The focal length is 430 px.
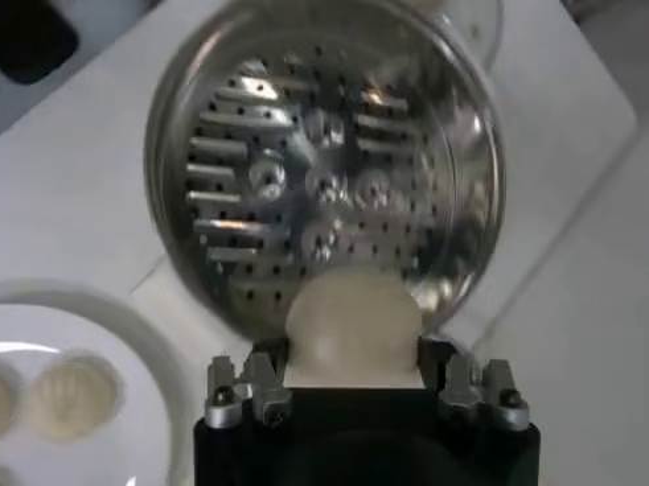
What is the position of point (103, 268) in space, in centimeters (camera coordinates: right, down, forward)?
(-24.5, 2.9, 48.3)

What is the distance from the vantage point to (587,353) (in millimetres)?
497

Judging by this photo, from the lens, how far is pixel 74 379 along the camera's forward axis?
46.5 cm

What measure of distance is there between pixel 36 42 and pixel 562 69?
964 mm

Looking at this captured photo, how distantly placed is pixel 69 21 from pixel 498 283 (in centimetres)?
97.3

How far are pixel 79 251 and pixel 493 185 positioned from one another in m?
0.43

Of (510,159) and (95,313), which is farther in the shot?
(510,159)

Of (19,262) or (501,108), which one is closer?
(19,262)

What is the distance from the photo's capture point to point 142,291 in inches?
19.44

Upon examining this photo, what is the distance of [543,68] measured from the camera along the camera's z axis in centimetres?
64.4

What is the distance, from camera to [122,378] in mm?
474

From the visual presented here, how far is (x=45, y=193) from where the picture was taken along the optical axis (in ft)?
1.54

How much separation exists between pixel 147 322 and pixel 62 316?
0.08m

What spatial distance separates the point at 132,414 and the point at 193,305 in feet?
0.44

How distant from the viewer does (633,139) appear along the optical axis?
2.279 ft

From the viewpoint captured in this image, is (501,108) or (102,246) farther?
(501,108)

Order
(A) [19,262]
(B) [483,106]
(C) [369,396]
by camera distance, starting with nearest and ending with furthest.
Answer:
(C) [369,396], (B) [483,106], (A) [19,262]

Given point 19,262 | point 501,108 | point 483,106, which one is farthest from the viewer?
point 501,108

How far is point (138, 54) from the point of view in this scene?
497 mm

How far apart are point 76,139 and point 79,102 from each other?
4.2 cm

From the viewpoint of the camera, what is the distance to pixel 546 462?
1.383 ft

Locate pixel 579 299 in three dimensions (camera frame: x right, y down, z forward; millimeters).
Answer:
(348, 77, 581)

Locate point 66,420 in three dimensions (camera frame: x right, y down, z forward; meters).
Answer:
(-0.278, 0.192, 0.466)
